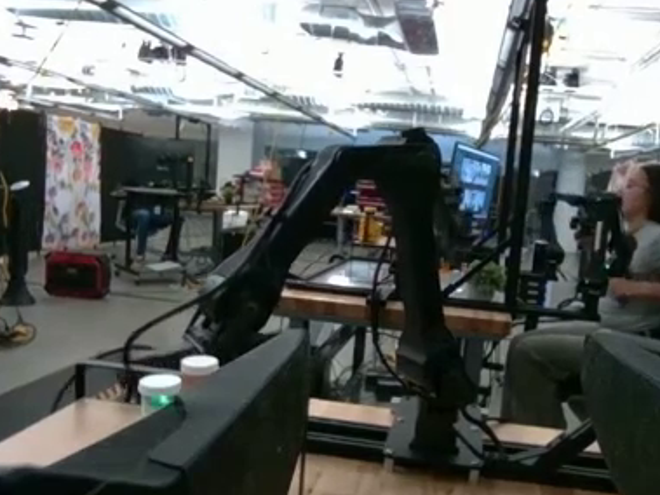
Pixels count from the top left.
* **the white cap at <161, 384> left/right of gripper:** Left.
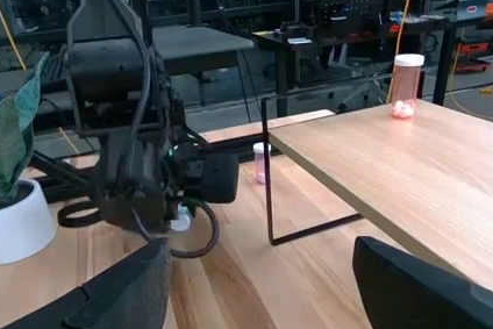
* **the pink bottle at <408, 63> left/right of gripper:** Right.
